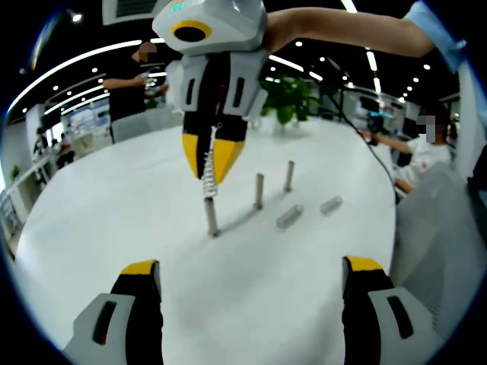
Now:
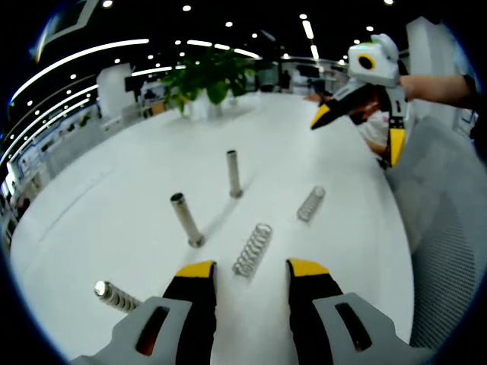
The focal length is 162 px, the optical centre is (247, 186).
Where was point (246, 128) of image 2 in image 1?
[302, 149]
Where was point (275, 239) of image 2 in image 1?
[303, 215]
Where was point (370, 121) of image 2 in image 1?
[412, 165]
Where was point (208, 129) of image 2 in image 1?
[273, 143]
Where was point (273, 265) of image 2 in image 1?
[298, 225]
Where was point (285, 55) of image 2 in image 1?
[350, 84]
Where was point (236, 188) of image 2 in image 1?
[287, 184]
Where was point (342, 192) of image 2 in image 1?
[354, 204]
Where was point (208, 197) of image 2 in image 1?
[268, 185]
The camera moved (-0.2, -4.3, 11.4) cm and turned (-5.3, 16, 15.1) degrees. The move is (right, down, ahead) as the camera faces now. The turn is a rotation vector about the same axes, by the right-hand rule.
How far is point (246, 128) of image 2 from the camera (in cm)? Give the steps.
In image 1: (302, 149)
Lens distortion: small
Without the rotation = (302, 149) rotated by (5.3, -16, -15.1) degrees = (243, 128)
Shift in x = 243 - 246 = -3 px, too small to triangulate
Depth by eye: about 42.3 cm
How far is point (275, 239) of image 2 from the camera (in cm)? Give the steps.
In image 1: (303, 215)
Lens distortion: small
Without the rotation = (303, 215) rotated by (5.3, -16, -15.1) degrees = (259, 190)
Shift in y = 190 - 239 = -49 px
Pixels from centre = 190 - 186 = 4 px
Depth = (focal length * move down - pixels from centre * move ahead) / shift = (162 * (-4.3) - 4 * 11.4) / (-49) = (-696.6 - 45.6) / (-49) = -742.2 / (-49) = 15.1 cm
